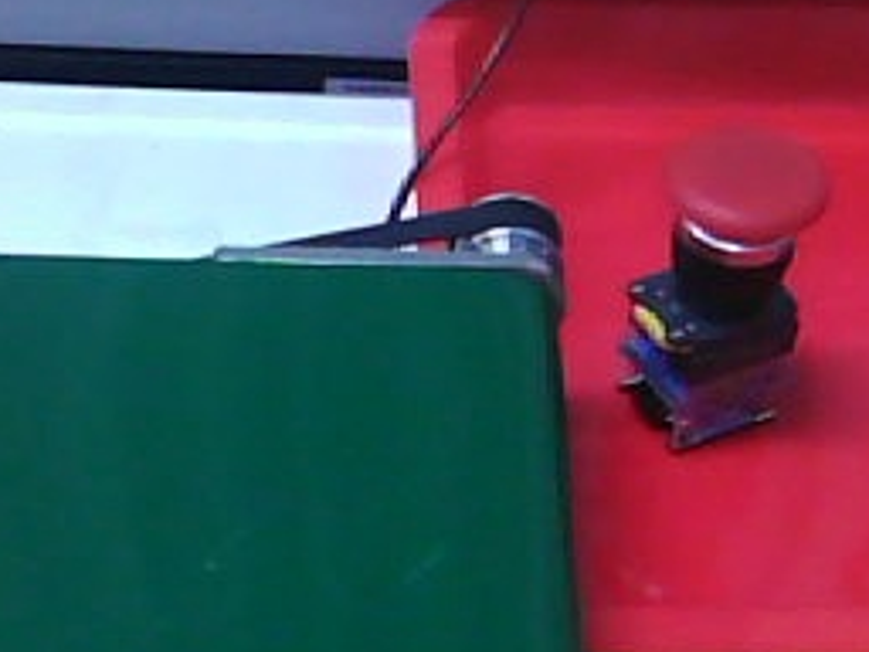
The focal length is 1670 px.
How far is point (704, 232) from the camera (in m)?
0.381
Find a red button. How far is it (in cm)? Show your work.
Position in the image: (751, 185)
Opposite edges: (670, 186), (826, 186)
Span in the image = 826 - 670 = 156 px
Actual span ~ 3.5 cm
Distance = focal length * actual span / span in the image = 1670 * 3.5 / 156 = 37.5 cm
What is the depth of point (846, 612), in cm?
36.0
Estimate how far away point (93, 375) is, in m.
0.350
